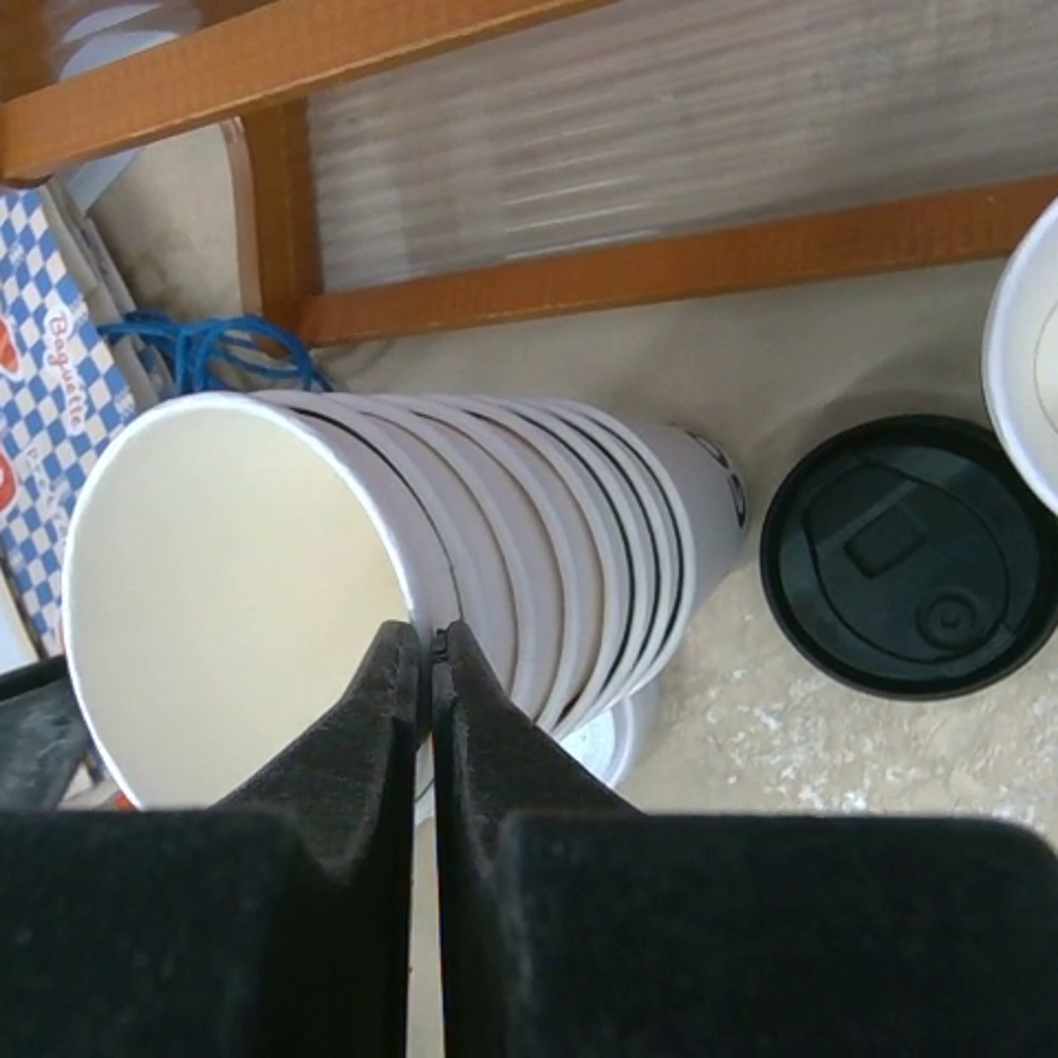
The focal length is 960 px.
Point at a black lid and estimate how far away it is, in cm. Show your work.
Pixel: (915, 549)
Edges: (820, 447), (1002, 677)
Size in the image = √((1002 - 820)² + (677 - 447)²) = 293 px
Actual size ≈ 8.6 cm
Depth = focal length × actual size / size in the image = 960 × 8.6 / 293 = 28.2 cm
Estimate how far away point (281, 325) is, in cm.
37.6
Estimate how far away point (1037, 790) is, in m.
0.309
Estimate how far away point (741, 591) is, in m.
0.346
